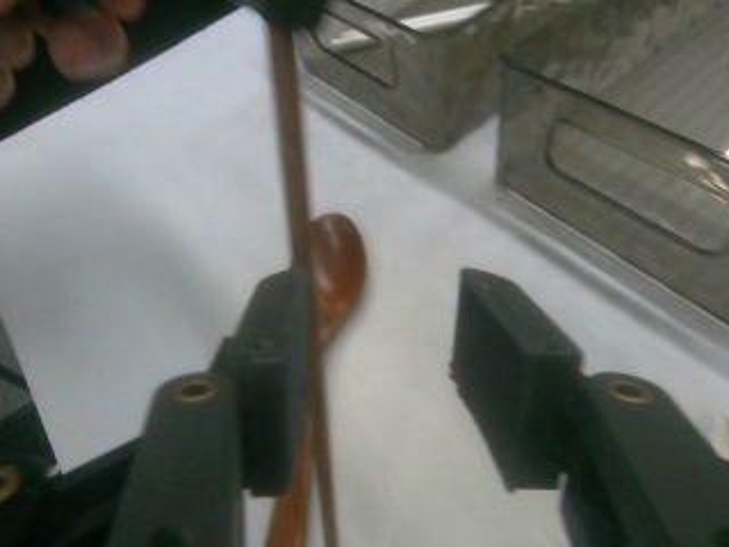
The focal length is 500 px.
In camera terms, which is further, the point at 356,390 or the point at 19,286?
the point at 19,286

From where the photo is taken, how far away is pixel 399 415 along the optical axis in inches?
8.55

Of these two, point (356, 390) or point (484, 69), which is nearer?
point (356, 390)

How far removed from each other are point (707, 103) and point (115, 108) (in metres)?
0.41

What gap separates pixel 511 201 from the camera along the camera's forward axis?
10.93 inches

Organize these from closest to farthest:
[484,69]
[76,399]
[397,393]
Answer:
1. [397,393]
2. [76,399]
3. [484,69]

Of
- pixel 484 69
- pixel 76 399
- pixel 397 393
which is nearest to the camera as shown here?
pixel 397 393

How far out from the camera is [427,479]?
0.20 metres

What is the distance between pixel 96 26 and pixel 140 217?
18.6 cm

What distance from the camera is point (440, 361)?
0.753 ft

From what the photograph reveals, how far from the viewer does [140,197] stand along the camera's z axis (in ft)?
1.07

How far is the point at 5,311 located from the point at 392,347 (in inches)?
9.30

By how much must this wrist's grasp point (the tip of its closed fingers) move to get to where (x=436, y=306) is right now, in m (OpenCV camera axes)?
(0.033, 0.010, 0.133)

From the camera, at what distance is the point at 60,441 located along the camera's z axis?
232 mm

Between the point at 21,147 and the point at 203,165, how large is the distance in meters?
0.17

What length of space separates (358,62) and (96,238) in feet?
0.66

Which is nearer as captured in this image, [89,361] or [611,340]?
[611,340]

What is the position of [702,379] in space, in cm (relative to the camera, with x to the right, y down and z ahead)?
(13.8, 4.3, 20.9)

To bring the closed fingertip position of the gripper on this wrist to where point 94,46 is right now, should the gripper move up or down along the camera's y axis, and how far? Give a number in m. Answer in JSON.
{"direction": "up", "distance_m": 0.075}

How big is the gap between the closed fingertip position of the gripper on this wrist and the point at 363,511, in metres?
0.12

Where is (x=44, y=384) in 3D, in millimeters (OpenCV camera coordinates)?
(-170, 59, 252)

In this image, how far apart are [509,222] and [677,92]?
141 millimetres

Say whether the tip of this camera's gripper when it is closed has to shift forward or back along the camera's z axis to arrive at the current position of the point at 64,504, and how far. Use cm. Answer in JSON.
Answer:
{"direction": "back", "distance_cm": 5.5}

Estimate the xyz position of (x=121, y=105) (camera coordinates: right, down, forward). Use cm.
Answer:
(-19.9, -13.7, 39.3)

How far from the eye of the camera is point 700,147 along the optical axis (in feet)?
0.59

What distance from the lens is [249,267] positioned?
0.911 ft

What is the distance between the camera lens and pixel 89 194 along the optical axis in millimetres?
335
